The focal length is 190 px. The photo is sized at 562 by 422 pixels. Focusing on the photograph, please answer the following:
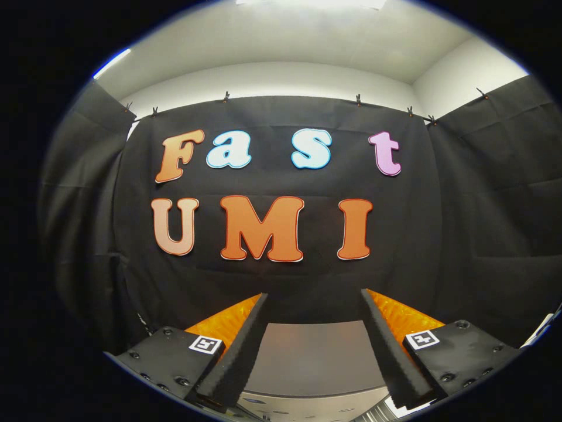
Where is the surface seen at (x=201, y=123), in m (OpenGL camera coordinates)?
(-0.467, 0.549, -0.875)

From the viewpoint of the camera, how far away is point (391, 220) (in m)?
0.781

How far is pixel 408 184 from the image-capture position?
2.598 ft

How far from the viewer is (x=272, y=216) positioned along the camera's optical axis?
2.652 feet

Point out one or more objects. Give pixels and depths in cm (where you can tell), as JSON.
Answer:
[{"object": "white ceiling", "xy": [314, 35]}, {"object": "lighter strip", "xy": [308, 407]}, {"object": "bright light strip", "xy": [111, 62]}, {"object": "small square black-and-white marker", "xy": [206, 344]}, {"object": "white room wall", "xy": [285, 79], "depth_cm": 115.7}]

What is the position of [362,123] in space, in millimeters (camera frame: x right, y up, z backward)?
(409, 540, -836)

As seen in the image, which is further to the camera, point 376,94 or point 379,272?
point 376,94

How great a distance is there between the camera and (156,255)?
0.828m

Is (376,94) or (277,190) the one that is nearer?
(277,190)

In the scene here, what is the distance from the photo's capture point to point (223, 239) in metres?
0.814

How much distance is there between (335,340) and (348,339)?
0.032 metres

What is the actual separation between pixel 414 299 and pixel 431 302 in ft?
0.470

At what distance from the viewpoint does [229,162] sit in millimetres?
841

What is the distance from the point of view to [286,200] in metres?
0.810

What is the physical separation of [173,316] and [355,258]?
3.620 feet

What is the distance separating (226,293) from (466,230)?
1.235 metres

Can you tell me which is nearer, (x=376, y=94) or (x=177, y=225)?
(x=177, y=225)

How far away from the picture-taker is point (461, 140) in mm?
582
